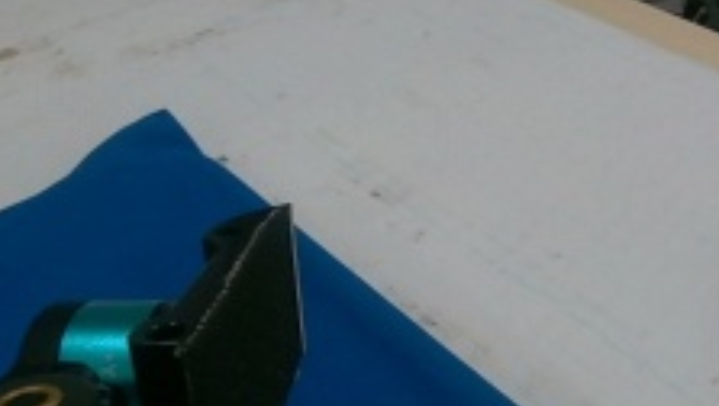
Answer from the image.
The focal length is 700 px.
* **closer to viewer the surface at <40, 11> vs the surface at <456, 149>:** The surface at <456, 149>
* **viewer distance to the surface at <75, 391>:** 7.0 cm
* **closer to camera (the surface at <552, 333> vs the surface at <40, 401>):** The surface at <40, 401>
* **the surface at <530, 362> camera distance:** 23.3 cm
